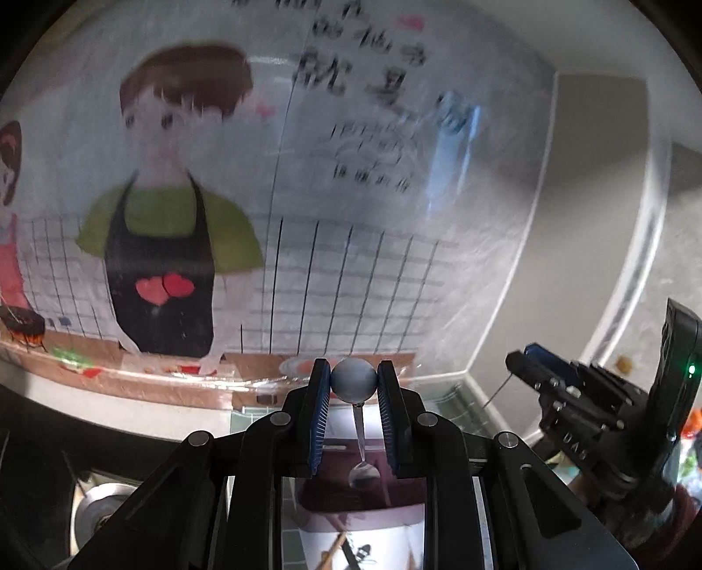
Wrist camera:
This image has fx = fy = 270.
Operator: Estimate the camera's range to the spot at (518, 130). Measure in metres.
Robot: Around 0.291 metres.
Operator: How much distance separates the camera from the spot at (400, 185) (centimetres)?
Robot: Around 29.9 centimetres.
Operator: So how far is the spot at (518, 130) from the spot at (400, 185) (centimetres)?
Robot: Around 22.7 centimetres.
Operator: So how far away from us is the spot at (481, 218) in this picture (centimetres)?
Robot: Around 35.0 centimetres.
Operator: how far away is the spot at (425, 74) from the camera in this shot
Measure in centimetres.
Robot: Around 23.1 centimetres.
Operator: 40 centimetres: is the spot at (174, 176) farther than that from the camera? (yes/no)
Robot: No.
